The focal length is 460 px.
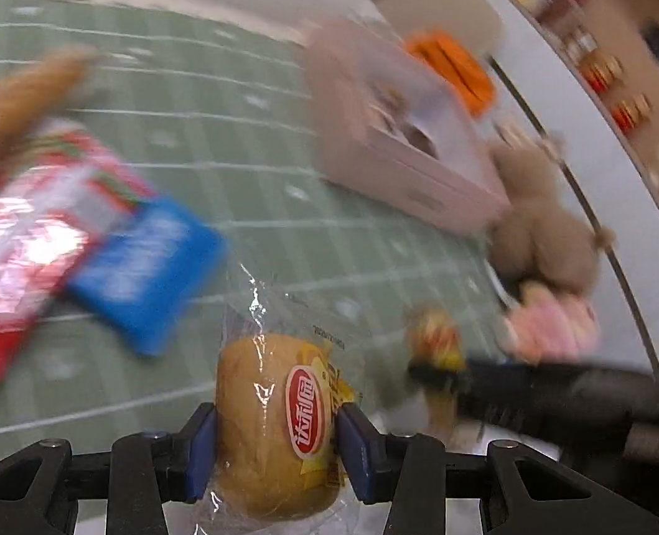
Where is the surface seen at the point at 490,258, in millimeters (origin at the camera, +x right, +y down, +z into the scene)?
(186, -12, 516)

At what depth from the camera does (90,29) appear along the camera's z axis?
12.22 inches

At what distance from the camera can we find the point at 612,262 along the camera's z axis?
1089 millimetres

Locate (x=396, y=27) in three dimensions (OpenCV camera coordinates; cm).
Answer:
(23.1, -76.8, 134.2)

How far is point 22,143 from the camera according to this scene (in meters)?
0.210

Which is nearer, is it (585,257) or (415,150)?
(415,150)

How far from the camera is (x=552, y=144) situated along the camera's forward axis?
0.568 metres

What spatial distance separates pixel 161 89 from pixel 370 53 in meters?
0.258

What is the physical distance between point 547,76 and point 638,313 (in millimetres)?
700

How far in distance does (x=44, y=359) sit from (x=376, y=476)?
0.171 m

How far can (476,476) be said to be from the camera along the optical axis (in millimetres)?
89

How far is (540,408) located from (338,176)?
26.3 cm

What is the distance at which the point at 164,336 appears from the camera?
233mm

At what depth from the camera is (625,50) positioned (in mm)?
1192

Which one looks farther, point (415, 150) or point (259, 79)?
point (259, 79)

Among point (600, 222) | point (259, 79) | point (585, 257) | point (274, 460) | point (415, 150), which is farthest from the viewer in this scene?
point (600, 222)

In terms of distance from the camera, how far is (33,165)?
0.667 ft

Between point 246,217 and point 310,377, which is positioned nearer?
point 310,377

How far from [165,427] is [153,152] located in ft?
0.592

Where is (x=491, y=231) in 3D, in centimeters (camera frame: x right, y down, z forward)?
(20.3, -4.7, 55.7)

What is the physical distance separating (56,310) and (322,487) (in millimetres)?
160

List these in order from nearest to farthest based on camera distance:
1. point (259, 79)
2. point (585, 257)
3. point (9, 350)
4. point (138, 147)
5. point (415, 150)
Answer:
point (9, 350) < point (138, 147) < point (415, 150) < point (259, 79) < point (585, 257)

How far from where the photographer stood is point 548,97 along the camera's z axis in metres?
1.184
